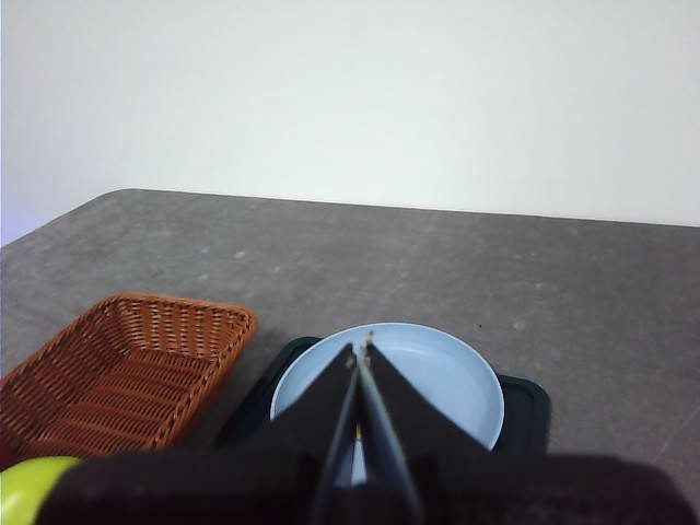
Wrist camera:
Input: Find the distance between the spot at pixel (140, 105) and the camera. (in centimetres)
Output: I'd estimate 90.4 centimetres.
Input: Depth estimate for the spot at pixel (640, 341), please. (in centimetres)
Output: That's 49.7 centimetres.
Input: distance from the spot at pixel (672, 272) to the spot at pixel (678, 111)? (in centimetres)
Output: Roughly 20.7 centimetres in a straight line.
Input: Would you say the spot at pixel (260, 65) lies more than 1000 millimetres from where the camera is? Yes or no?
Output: no
